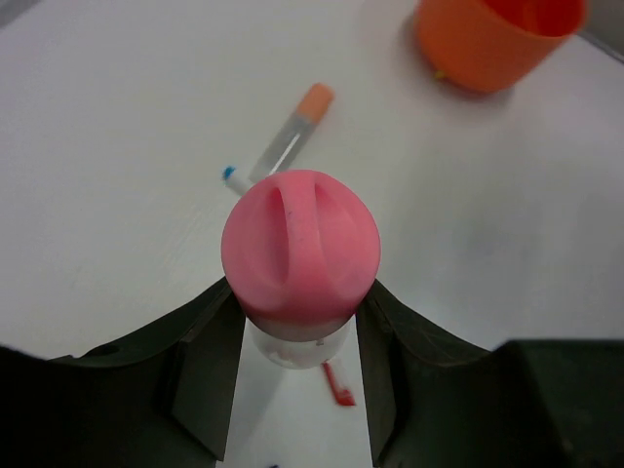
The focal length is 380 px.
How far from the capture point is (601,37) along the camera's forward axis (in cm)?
51.1

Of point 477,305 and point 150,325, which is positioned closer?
point 150,325

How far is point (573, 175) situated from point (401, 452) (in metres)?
0.44

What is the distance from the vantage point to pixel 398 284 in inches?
12.48

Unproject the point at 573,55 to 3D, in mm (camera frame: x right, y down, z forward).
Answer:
(329, -229, 482)

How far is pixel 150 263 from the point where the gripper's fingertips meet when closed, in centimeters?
16.5

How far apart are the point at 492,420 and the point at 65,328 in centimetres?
27.6

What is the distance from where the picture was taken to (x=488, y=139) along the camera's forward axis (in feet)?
1.30

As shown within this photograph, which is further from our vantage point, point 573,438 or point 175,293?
point 175,293

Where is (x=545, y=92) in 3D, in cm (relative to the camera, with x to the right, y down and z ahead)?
(27.0, -16.7, 44.5)

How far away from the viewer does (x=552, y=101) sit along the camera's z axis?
0.44 meters

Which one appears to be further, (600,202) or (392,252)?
(600,202)

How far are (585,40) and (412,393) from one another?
0.62 metres

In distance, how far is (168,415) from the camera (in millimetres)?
72

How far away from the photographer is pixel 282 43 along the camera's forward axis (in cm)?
36.5

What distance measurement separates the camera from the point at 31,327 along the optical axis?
241mm

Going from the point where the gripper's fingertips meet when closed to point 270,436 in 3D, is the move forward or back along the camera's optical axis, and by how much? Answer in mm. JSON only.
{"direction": "forward", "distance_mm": 108}

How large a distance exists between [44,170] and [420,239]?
299 mm

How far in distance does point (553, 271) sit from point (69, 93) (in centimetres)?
45.0

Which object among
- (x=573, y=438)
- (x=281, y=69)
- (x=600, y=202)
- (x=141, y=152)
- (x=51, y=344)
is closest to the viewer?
(x=573, y=438)

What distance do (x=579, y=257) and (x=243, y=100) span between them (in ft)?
1.18

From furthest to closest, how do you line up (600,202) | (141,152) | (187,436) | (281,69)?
(600,202) > (281,69) > (141,152) > (187,436)

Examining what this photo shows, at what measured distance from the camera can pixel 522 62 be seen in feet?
1.16

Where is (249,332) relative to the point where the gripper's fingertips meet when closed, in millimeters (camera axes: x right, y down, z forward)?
(-41, 53, 127)

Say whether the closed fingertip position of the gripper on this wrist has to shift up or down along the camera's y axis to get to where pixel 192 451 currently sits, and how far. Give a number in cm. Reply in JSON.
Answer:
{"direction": "down", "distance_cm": 3.1}

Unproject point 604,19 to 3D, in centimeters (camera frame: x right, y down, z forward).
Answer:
(40.2, -29.8, 52.8)

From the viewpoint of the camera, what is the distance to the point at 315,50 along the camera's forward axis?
1.224ft
